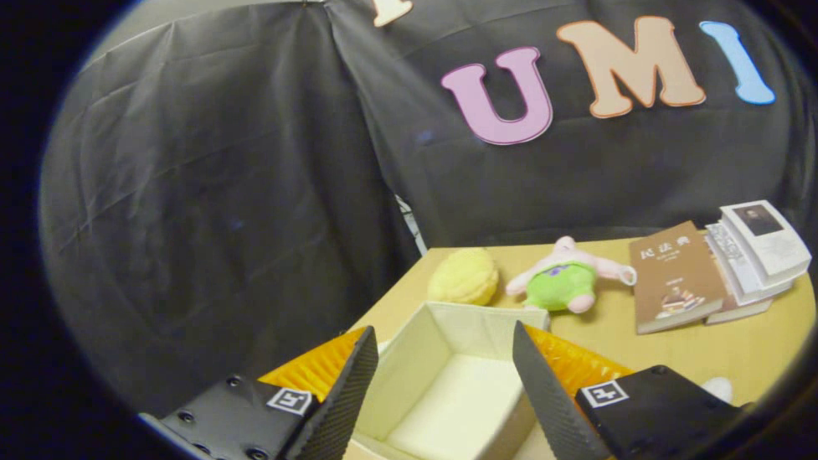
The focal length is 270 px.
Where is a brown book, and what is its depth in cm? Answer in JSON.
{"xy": [673, 276], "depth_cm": 37.2}
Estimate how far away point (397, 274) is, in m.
1.034
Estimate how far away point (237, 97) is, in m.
0.560
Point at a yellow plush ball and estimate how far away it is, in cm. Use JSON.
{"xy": [464, 276], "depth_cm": 58.4}
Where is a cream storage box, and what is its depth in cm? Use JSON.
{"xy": [416, 354], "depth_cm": 37.1}
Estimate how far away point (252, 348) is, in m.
0.567
